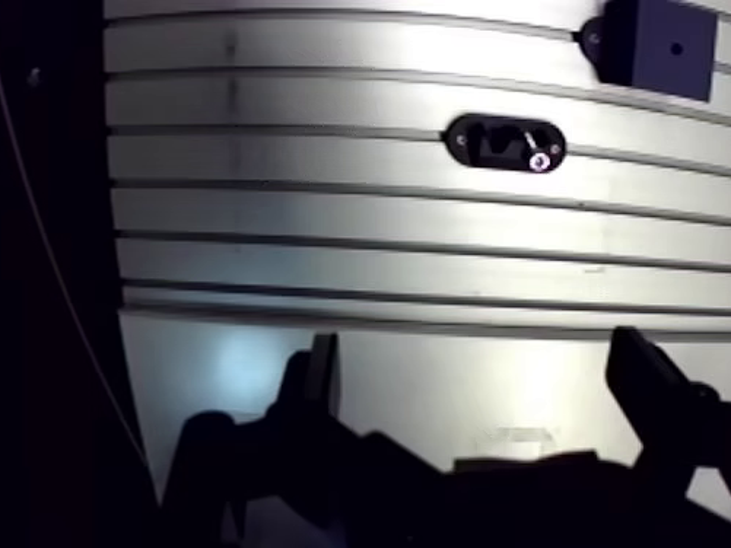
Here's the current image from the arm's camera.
The camera depth at the slotted aluminium table at column 346, row 263 is 50.6 cm.
By my estimate, the black oval holder at column 490, row 142 is 44.2 cm from the camera.
Along the camera's viewing axis, the spot at pixel column 161, row 220 is 49.5 cm out.
The distance from the camera to the spot at pixel column 591, row 210 is 48.1 cm.
